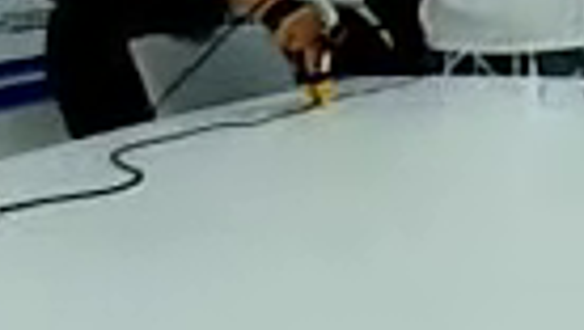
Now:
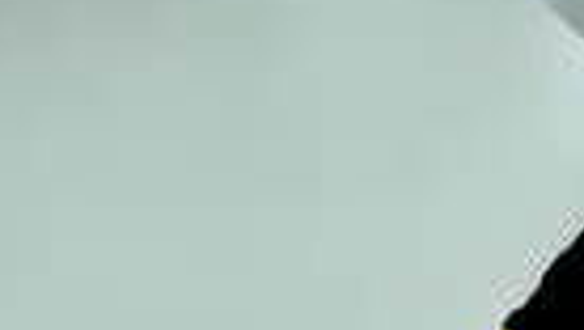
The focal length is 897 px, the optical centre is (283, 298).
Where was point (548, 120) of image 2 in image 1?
out of view
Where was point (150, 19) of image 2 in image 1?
[343, 252]
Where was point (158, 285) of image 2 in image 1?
out of view
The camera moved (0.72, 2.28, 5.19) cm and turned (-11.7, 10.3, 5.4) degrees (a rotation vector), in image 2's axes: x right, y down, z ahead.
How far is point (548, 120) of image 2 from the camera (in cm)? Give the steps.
In image 1: out of view, so can't triangulate
Estimated depth ≈ 35.4 cm
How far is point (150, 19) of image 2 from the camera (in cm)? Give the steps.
In image 1: (343, 252)
Lens distortion: too large to triangulate
Estimated depth ≈ 55.6 cm
